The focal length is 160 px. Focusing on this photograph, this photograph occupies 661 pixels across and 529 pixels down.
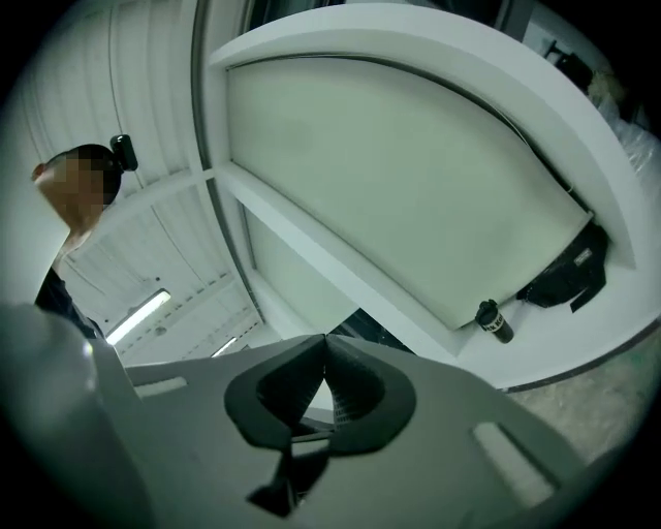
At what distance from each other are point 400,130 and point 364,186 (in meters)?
0.235

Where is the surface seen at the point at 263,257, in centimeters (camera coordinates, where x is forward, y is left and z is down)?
(184.7, 82.1, -2.7)

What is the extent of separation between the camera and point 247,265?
223.1 cm

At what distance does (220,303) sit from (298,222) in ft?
9.498

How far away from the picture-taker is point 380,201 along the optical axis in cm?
55.1

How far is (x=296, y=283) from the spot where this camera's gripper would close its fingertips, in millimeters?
1513

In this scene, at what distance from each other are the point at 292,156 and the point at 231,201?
40.71 inches

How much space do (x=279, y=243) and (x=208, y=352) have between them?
3975mm

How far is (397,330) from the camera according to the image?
2.263 ft

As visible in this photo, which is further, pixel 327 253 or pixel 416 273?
pixel 327 253

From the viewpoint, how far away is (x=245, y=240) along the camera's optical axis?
182.8 centimetres

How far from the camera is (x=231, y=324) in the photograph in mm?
3412

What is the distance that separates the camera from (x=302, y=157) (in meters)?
0.656

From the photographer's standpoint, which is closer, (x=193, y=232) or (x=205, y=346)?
(x=193, y=232)

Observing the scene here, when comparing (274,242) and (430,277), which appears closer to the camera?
(430,277)

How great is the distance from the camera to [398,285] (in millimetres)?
687

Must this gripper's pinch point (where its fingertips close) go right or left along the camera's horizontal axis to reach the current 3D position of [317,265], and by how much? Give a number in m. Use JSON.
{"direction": "left", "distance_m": 0.059}

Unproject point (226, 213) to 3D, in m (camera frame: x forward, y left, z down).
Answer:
(1.441, 1.096, -0.495)

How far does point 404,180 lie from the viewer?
456mm

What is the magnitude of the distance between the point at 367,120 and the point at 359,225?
0.410m

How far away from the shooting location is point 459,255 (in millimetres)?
456

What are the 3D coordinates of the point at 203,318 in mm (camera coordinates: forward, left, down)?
(2426, 2440, 1142)

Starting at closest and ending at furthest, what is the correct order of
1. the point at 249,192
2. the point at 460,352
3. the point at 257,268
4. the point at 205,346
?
the point at 460,352, the point at 249,192, the point at 257,268, the point at 205,346

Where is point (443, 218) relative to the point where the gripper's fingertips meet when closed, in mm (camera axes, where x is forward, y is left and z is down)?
(330, -381, -189)

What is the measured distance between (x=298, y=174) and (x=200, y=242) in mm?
1689

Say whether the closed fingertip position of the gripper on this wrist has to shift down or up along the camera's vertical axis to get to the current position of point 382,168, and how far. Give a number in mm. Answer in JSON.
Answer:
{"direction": "up", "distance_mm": 368}

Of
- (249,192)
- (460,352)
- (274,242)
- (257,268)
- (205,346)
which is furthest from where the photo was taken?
(205,346)
